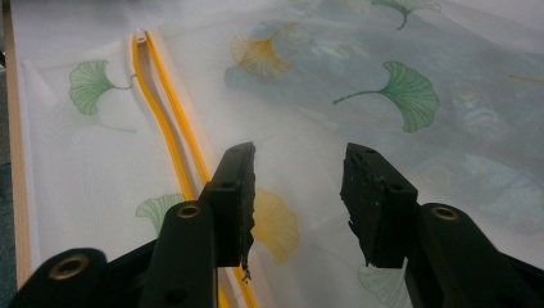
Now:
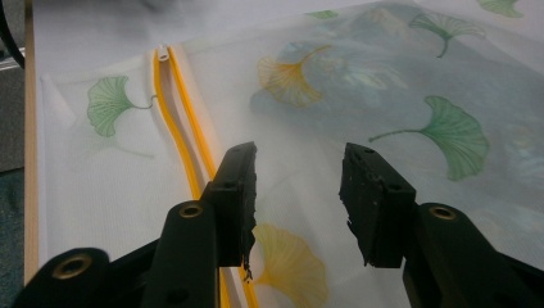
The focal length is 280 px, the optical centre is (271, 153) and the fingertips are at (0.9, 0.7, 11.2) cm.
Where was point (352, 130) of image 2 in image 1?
[318, 95]
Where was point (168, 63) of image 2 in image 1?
[146, 46]
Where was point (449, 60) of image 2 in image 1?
[407, 32]
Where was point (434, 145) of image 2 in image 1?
[391, 103]
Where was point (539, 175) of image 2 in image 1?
[483, 124]
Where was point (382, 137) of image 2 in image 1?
[345, 99]
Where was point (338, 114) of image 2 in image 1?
[305, 83]
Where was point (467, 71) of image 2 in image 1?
[423, 40]
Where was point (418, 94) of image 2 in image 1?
[378, 60]
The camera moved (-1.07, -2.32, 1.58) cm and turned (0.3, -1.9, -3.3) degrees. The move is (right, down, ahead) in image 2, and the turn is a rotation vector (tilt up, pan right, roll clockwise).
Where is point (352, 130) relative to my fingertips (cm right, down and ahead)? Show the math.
Match in image 1: (318, 95)
Lens distortion: small
With the camera's turn undone = (318, 95) rotated by (-0.3, 1.9, 3.3) degrees = (331, 99)
Disparity in y = 99 - 130 = -31 px
Pixels from centre = 99 - 153 = -54 px
Depth = (focal length * move down - pixels from centre * move ahead) / disparity = (280 * (-2.32) - (-54) * 1.58) / (-31) = (-649.6 - (-85.32)) / (-31) = -564.28 / (-31) = 18.2 cm
Right of the camera = (x - centre x) * depth / focal length = (352 - 271) * 18.2 / 280 = 5.3 cm
Down from the camera = (y - centre y) * depth / focal length = (130 - 153) * 18.2 / 280 = -1.5 cm
From the fingertips = (right, down, depth) - fingertips = (5.3, -1.5, 18.2) - (0.9, 0.7, 11.2) = (4.4, -2.2, 7.0) cm
Is that point where the fingertips would close? no
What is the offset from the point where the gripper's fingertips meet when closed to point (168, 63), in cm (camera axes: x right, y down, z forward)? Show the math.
Match in image 1: (146, 46)
Lens distortion: small
With the camera's turn undone = (146, 46) rotated by (-0.3, 1.9, 3.3) degrees = (163, 42)
Disparity in y = 42 - 63 = -21 px
Pixels from centre = 42 - 153 = -111 px
Depth = (focal length * move down - pixels from centre * move ahead) / disparity = (280 * (-2.32) - (-111) * 1.58) / (-21) = (-649.6 - (-175.38)) / (-21) = -474.22 / (-21) = 22.6 cm
Right of the camera = (x - centre x) * depth / focal length = (168 - 271) * 22.6 / 280 = -8.3 cm
Down from the camera = (y - centre y) * depth / focal length = (63 - 153) * 22.6 / 280 = -7.3 cm
From the fingertips = (right, down, depth) - fingertips = (-8.3, -7.3, 22.6) - (0.9, 0.7, 11.2) = (-9.2, -8.0, 11.4) cm
Is that point where the fingertips would close? no
